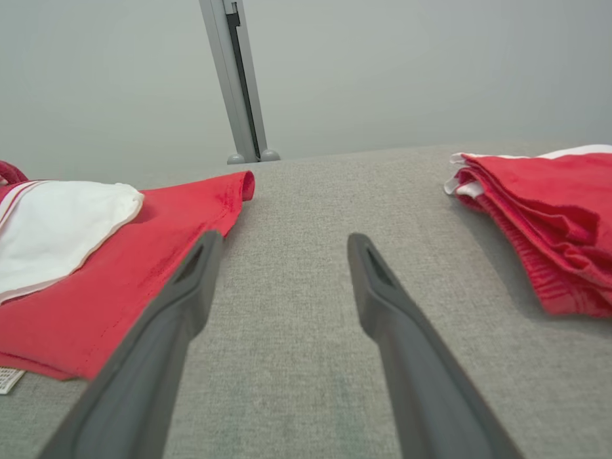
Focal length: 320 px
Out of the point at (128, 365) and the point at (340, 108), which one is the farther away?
The point at (340, 108) is farther.

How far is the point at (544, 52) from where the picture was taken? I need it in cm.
About 52.7 centimetres from the camera.

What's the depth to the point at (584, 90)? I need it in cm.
It's about 56.4 centimetres away.

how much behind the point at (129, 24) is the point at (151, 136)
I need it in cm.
I'd say 12.2 centimetres.

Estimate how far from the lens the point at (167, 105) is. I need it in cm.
Approximately 57.9 centimetres.

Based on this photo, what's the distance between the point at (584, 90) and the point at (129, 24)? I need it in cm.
Roughly 78.7 centimetres.

